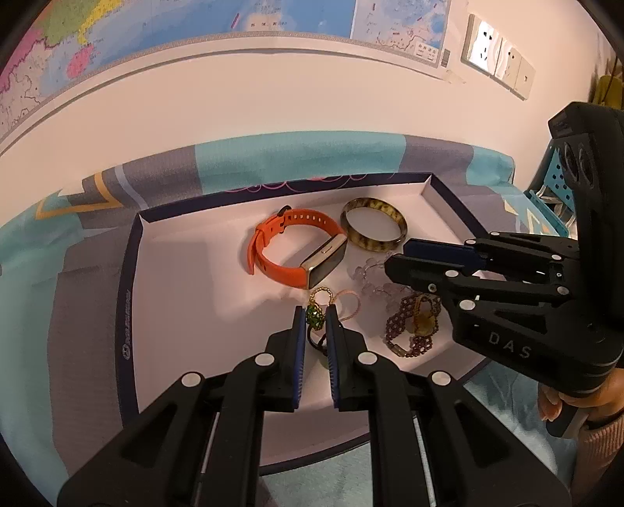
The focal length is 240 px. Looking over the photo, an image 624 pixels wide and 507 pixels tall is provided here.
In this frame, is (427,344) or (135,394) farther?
(427,344)

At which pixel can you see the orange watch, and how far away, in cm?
[296,250], 18.4 cm

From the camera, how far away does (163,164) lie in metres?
0.193

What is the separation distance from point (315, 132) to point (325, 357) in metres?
0.223

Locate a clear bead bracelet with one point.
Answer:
(371, 277)

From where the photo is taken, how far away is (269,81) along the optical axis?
7.45 inches

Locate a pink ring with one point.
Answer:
(348,302)

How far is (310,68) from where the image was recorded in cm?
19.0

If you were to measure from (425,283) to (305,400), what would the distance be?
0.307ft

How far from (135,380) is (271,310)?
0.099 meters

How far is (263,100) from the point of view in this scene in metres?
0.203

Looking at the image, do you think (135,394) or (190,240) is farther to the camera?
(190,240)

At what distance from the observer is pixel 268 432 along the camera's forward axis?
0.102m

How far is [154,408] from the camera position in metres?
0.049

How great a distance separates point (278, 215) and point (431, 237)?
0.145 metres

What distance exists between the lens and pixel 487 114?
0.290 m

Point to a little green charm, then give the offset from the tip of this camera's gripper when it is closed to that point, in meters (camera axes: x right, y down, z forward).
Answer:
[313,314], offset (0.000, -0.001, -0.003)

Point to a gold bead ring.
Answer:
(323, 293)

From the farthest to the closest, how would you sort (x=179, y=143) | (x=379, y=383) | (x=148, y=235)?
(x=179, y=143) > (x=148, y=235) > (x=379, y=383)

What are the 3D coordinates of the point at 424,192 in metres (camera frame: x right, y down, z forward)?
(0.129, -0.069, 0.253)

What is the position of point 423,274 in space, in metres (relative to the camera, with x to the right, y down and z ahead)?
(0.061, 0.013, 0.124)

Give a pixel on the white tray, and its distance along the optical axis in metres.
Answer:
(187, 312), 0.141 metres

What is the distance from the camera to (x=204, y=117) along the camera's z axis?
0.633 ft
